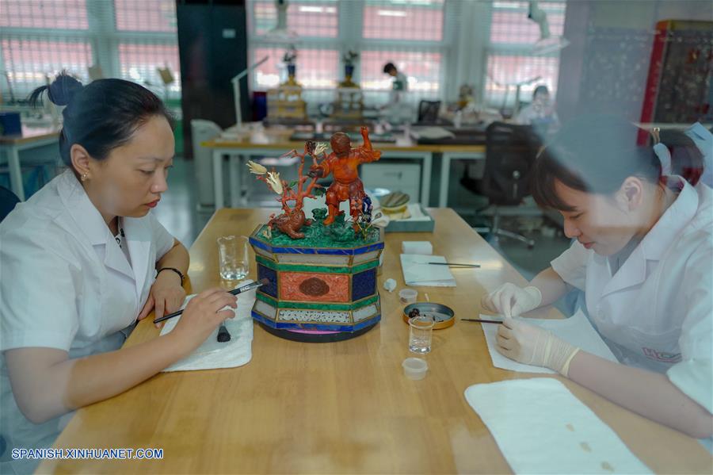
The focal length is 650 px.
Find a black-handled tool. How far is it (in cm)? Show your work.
Location: (233, 292)
Endpoints: (154, 322), (269, 281)
Span in pixels = √((269 - 154)² + (322 - 281)²) = 122 px
Real span ≈ 20.9 cm
Distance from the camera = focal length × real span / span in pixels = 650 × 20.9 / 122 = 111.4 cm
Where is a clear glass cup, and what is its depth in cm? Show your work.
Location: (233, 257)
Endpoints: (232, 235), (234, 280)
Span in pixels = √((234 - 232)² + (280 - 235)²) = 45 px
Real span ≈ 9.4 cm
Distance from the camera = focal length × real span / span in pixels = 650 × 9.4 / 45 = 135.8 cm
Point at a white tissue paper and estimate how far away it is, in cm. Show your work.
Location: (217, 348)
Endpoints: (164, 370), (256, 291)
Span in pixels = √((256 - 164)² + (370 - 291)²) = 121 px
Real span ≈ 19.1 cm
Distance from the camera = focal length × real span / span in pixels = 650 × 19.1 / 121 = 102.6 cm
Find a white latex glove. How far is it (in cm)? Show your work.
Location: (534, 346)
Endpoints: (497, 331), (571, 360)
Span in pixels = √((571 - 497)² + (360 - 331)²) = 79 px
Real span ≈ 11.9 cm
Distance from the camera = focal length × real span / span in pixels = 650 × 11.9 / 79 = 97.9 cm
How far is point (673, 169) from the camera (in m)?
0.966
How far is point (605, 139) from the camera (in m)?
0.909
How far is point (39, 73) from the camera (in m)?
0.940
